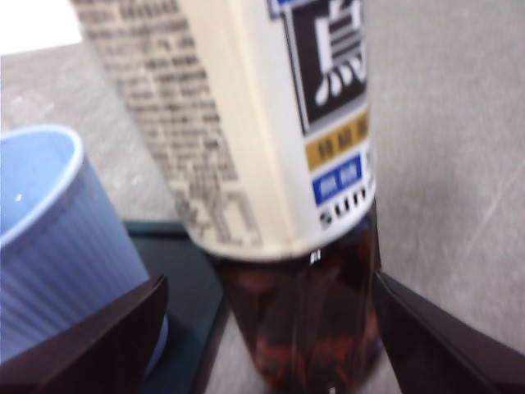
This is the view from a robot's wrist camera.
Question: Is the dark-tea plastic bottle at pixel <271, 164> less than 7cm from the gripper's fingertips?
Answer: yes

